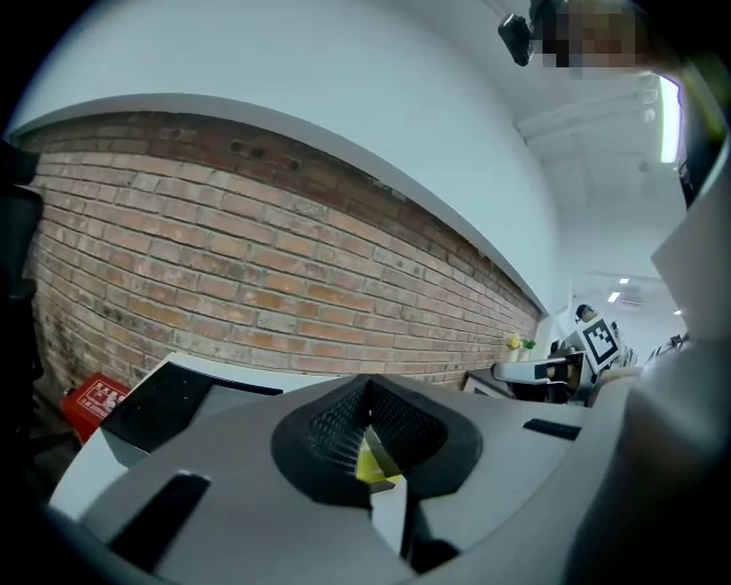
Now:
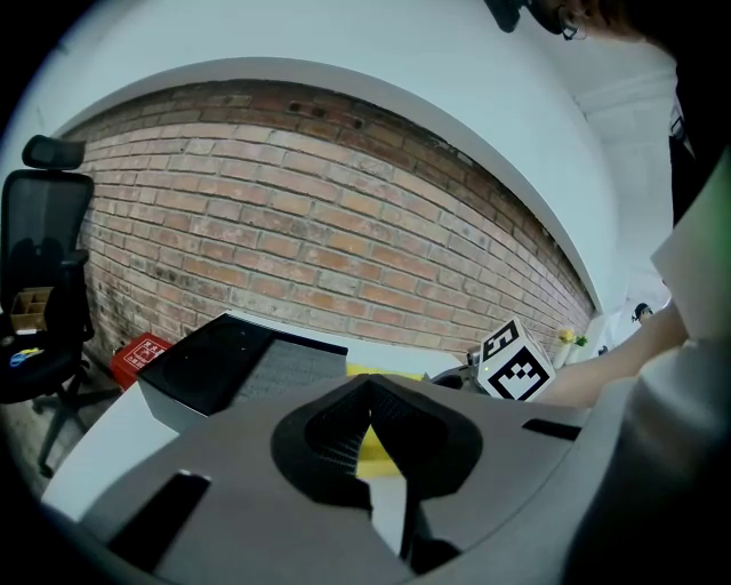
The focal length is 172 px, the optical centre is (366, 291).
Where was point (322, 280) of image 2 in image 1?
[261, 320]
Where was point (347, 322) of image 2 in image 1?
[289, 359]
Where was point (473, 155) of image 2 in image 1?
[405, 193]
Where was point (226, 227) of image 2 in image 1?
[168, 269]
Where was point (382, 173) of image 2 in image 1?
[316, 214]
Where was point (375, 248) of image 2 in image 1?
[310, 287]
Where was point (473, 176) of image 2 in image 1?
[407, 211]
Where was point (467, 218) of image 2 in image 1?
[401, 251]
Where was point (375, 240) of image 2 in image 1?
[310, 279]
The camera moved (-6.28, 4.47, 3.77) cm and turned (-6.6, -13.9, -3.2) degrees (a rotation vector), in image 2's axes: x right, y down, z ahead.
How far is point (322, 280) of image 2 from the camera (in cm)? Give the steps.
Match in image 1: (261, 320)
Lens distortion: too large to triangulate
Depth by eye ~ 47.2 cm
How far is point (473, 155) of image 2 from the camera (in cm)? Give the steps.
Match in image 1: (405, 193)
Lens distortion: too large to triangulate
Depth by eye ~ 40.4 cm
